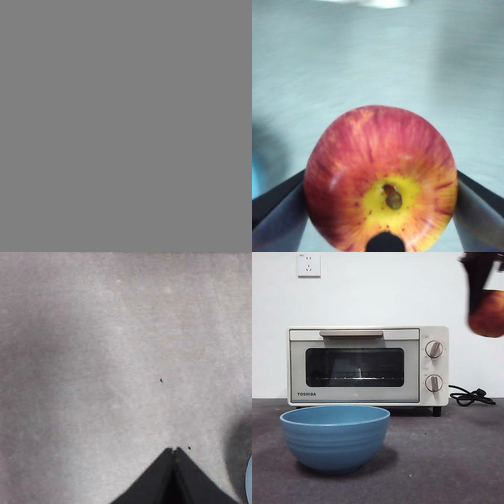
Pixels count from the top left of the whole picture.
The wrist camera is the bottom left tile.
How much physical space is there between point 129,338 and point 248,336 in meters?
0.140

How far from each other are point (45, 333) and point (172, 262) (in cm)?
16.5

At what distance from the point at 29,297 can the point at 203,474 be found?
0.937ft

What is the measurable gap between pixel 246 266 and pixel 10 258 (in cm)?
26.3

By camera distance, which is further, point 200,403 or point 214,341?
point 214,341

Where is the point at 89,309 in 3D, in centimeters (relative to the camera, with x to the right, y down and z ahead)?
(-3.5, -6.8, 35.3)

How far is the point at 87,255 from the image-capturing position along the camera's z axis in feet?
1.215

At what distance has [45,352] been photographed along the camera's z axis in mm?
331

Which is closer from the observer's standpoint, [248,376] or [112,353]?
[112,353]

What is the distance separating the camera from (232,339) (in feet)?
1.234

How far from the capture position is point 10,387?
0.315m

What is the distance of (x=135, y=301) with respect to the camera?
1.200 feet

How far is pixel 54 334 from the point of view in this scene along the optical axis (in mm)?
338

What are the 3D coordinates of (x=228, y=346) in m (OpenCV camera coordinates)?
(0.113, -0.035, 0.372)

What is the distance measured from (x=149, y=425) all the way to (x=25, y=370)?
12.3 centimetres

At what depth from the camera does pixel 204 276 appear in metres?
0.394

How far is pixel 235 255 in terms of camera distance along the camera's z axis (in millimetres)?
413

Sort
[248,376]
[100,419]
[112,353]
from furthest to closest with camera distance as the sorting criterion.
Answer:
[248,376]
[112,353]
[100,419]

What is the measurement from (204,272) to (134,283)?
8.8cm

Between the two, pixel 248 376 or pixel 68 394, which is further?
pixel 248 376

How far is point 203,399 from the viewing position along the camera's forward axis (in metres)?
0.348

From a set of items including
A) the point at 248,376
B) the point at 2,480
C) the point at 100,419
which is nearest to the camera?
the point at 2,480

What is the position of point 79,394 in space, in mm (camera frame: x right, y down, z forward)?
(-43, 15, 325)
